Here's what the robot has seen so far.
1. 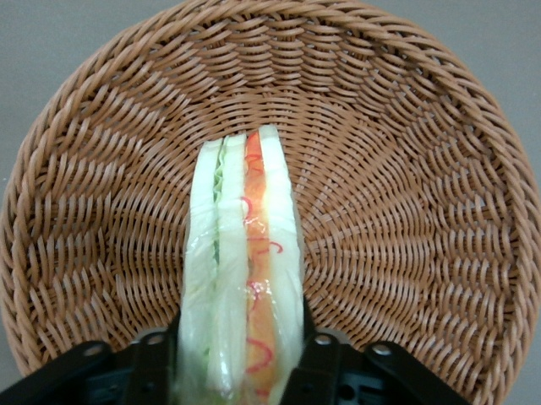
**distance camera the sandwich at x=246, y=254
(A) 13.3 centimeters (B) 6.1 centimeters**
A

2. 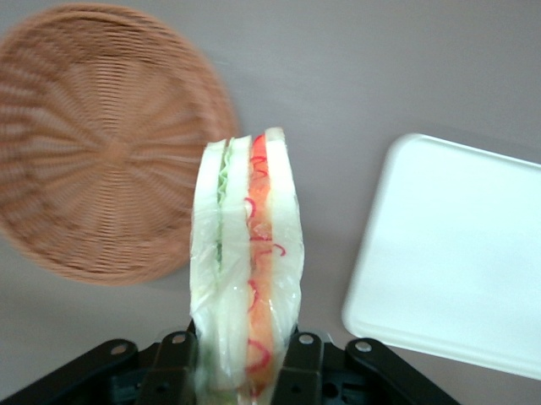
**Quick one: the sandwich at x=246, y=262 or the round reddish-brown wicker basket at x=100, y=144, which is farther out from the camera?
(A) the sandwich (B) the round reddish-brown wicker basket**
B

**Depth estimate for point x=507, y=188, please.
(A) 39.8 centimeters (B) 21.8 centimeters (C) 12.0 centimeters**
A

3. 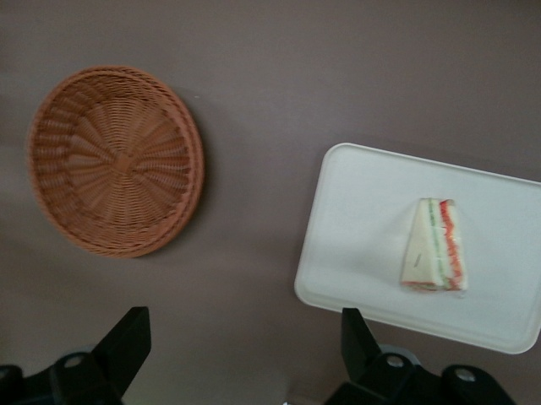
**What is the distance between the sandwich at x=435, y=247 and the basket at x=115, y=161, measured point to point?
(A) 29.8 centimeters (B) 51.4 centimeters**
B

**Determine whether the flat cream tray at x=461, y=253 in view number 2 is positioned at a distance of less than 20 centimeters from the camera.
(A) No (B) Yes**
A

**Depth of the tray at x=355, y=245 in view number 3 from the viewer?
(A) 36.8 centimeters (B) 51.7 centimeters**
B

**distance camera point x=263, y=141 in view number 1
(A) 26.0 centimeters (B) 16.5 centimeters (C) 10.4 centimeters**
B

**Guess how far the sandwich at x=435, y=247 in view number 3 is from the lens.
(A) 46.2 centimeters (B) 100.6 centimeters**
A

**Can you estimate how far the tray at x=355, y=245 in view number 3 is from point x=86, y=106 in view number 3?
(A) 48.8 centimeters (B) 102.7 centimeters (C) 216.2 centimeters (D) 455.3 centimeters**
A

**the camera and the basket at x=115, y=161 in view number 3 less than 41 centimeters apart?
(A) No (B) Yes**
A

